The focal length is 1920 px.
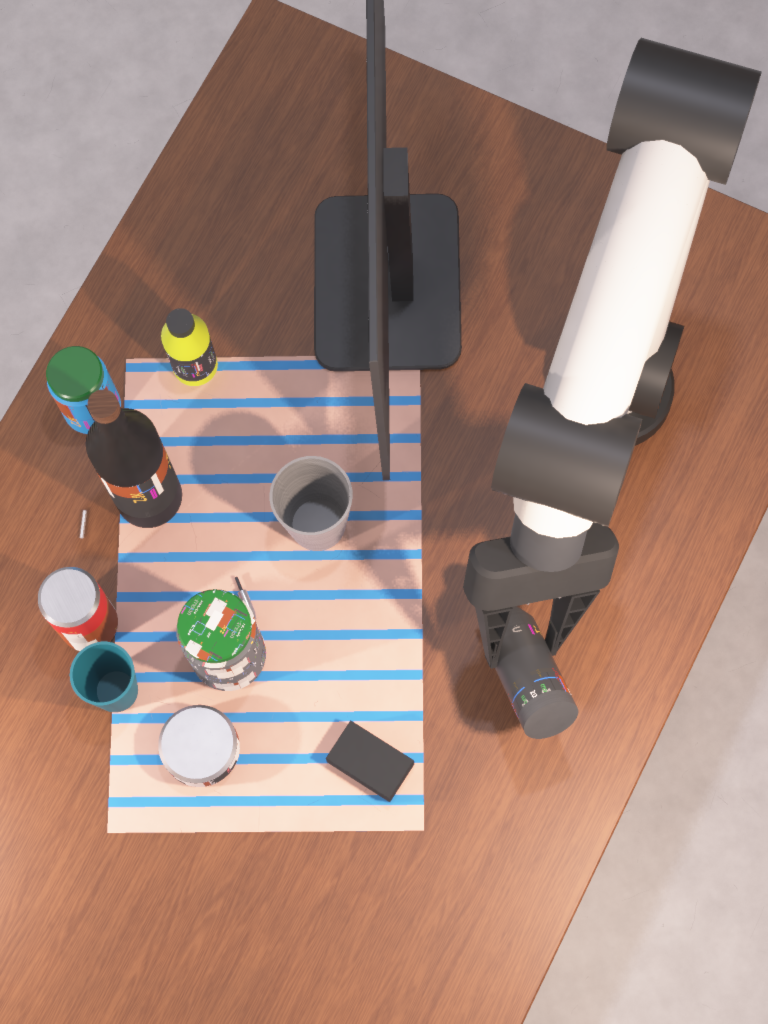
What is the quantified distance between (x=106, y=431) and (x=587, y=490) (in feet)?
1.647

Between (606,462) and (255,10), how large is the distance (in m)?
0.924

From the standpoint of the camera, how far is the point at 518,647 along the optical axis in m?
1.973

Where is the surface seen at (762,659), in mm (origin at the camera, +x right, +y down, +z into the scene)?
(538, 210, 2737)

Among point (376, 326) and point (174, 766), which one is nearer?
point (376, 326)

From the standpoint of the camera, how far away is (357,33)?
3.058 metres

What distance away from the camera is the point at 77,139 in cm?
302.0

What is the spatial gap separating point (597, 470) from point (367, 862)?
0.561 meters

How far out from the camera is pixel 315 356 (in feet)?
7.272

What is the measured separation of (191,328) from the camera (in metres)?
2.102

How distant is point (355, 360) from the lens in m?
2.210

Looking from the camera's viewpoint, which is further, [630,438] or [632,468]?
[632,468]

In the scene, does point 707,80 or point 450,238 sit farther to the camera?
point 450,238

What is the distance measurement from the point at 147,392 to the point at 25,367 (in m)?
0.746

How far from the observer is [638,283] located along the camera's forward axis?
1731mm

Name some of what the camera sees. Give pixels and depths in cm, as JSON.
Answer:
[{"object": "box", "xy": [370, 761], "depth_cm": 205.5}, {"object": "bottle", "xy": [534, 679], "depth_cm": 194.6}]

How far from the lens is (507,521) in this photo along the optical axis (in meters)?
2.160

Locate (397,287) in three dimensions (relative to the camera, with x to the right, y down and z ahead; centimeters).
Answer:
(1.5, -25.6, 219.3)
